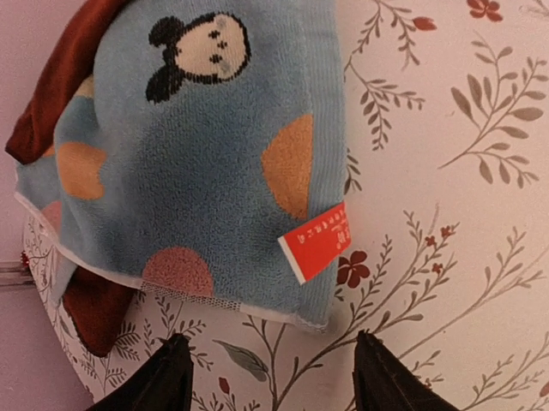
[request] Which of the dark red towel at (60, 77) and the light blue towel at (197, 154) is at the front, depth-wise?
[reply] light blue towel
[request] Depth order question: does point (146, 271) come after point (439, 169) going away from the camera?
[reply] yes
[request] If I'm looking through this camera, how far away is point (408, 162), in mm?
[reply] 100
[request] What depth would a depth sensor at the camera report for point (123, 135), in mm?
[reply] 136
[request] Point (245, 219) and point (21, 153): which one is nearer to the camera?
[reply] point (245, 219)
